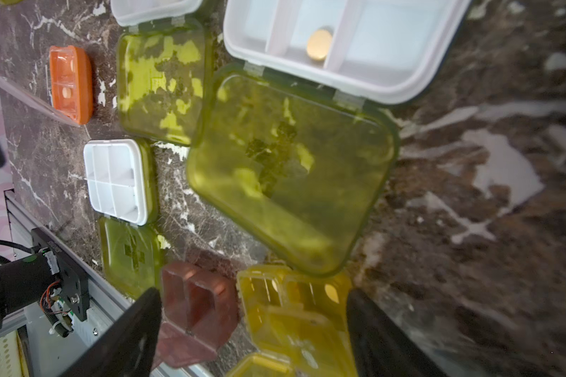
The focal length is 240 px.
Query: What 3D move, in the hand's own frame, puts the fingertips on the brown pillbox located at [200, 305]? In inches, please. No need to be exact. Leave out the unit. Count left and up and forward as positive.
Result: (1, -3, 2)
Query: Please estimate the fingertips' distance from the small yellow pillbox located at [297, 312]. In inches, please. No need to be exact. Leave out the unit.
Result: 1
